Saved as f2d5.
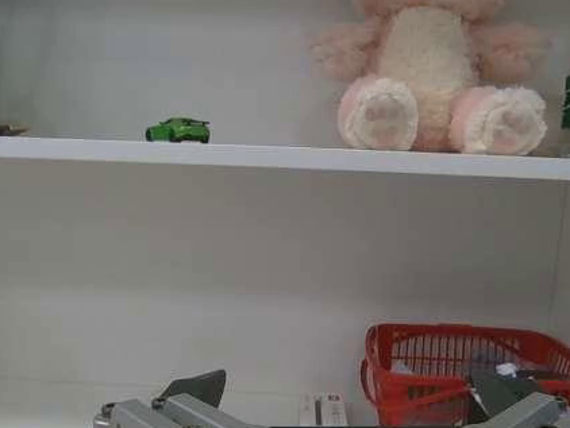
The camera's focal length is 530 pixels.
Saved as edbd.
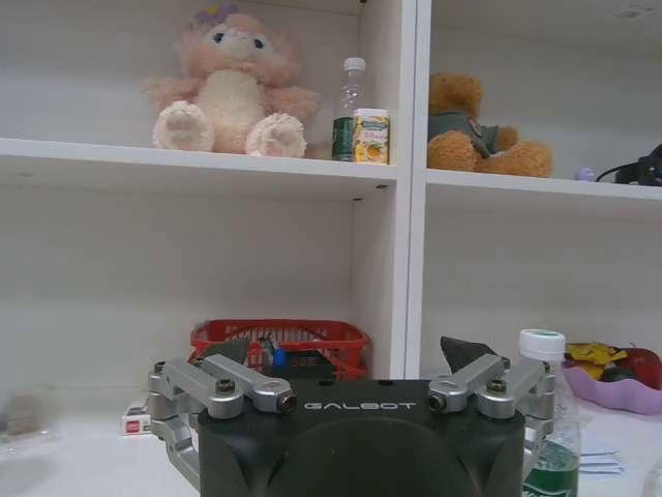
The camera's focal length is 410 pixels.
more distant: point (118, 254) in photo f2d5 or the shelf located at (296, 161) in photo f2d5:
point (118, 254) in photo f2d5
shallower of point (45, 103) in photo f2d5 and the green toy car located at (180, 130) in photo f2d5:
the green toy car located at (180, 130) in photo f2d5
